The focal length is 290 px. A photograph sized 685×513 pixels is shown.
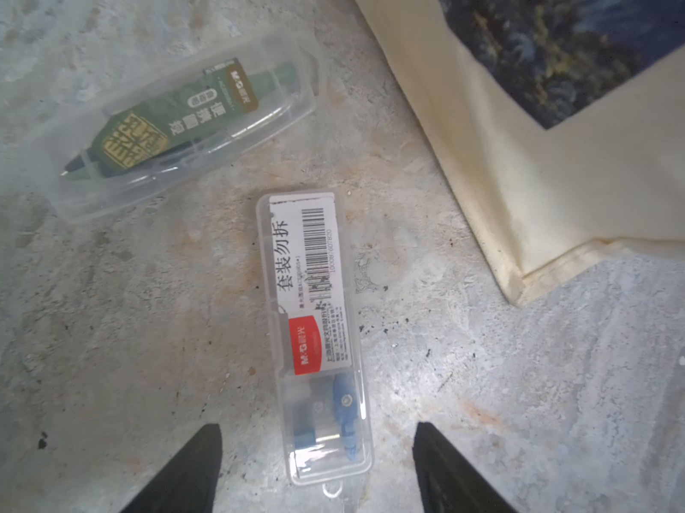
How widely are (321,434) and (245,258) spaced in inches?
3.33

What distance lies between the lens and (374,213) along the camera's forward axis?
0.497 feet

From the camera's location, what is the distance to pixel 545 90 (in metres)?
0.087

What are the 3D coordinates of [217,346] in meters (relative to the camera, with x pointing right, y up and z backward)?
(-0.061, -0.041, -0.133)

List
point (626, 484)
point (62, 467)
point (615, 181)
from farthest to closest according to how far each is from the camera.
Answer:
1. point (626, 484)
2. point (62, 467)
3. point (615, 181)

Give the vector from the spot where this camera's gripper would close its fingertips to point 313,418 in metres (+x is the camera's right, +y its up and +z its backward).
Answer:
(-0.006, -0.014, -0.033)

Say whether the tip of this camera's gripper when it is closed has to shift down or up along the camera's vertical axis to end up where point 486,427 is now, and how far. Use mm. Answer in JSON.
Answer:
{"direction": "down", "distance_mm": 30}

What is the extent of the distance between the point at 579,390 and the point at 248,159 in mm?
212

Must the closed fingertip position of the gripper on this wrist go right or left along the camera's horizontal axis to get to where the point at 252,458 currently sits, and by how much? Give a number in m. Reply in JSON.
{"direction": "left", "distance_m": 0.036}

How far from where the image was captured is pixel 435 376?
15.1cm

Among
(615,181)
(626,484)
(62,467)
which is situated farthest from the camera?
(626,484)

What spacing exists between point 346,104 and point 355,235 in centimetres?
6.4

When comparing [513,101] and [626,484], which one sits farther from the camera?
[626,484]

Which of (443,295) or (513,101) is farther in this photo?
(443,295)

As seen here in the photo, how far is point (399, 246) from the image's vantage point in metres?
0.153

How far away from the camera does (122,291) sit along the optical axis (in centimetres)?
12.7

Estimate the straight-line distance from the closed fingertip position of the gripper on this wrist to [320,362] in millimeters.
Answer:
35

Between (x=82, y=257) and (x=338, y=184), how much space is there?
126 mm

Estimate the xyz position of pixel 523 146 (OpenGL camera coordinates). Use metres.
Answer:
(0.062, 0.035, -0.106)

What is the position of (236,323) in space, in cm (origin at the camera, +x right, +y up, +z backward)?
(-5.2, -3.1, -13.5)

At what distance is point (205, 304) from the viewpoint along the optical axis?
133 mm

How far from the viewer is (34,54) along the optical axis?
0.128 metres

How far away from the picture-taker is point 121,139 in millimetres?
123

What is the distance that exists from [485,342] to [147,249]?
0.177m

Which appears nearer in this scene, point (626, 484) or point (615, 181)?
point (615, 181)

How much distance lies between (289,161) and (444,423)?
0.489 ft

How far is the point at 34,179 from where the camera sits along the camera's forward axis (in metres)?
0.124
